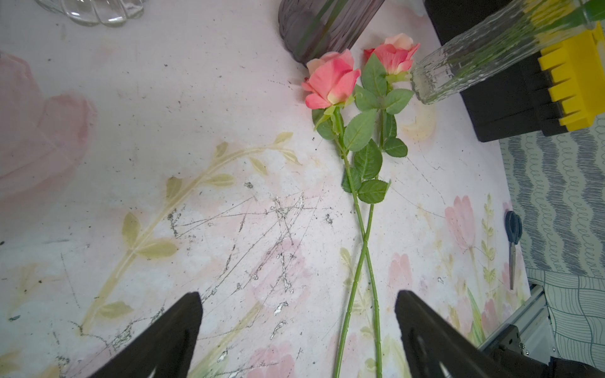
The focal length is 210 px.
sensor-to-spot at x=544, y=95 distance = 0.374 m
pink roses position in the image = x=330, y=82
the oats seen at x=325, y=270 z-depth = no oats in view
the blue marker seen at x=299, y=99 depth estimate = no blue marker in this image
